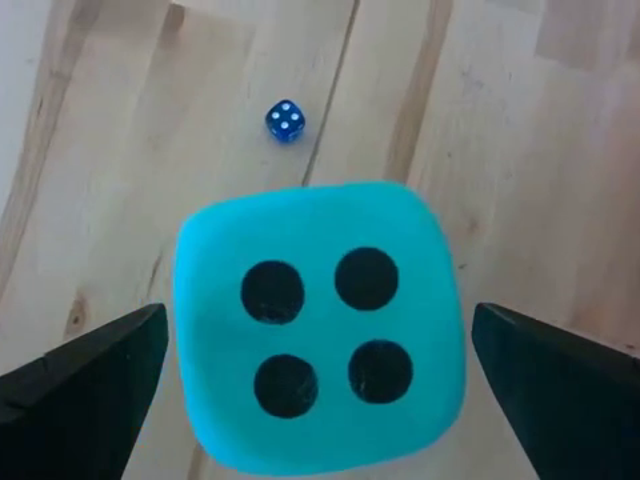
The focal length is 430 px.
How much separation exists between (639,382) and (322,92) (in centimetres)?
16.9

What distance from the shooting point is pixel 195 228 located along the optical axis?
0.367 feet

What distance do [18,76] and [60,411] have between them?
19.5 centimetres

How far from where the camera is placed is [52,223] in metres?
0.19

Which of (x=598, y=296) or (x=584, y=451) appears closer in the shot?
(x=584, y=451)

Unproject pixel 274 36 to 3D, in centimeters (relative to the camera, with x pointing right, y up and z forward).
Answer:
(-2.2, 9.7, 20.4)

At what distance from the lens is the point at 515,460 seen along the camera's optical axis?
19.7 centimetres

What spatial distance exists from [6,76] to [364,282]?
19.8cm

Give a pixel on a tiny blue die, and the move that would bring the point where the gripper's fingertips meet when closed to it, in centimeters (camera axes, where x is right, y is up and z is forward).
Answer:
[283, 120], offset (-1.7, 7.2, 7.8)

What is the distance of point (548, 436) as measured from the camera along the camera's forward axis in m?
0.09

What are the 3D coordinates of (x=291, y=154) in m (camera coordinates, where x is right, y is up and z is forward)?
(-0.014, 0.040, 0.200)

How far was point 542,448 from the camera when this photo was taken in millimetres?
88

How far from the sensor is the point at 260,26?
0.669 feet

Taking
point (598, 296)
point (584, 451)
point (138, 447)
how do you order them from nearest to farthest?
point (584, 451)
point (138, 447)
point (598, 296)

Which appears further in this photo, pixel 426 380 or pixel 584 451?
pixel 426 380

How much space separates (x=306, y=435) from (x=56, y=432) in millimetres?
62

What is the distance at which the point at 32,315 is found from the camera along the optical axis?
182 millimetres

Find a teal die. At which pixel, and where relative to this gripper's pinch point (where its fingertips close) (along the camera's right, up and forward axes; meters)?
[319, 327], offset (-0.001, -0.002, -0.001)

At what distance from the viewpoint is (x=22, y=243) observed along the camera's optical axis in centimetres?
18.4
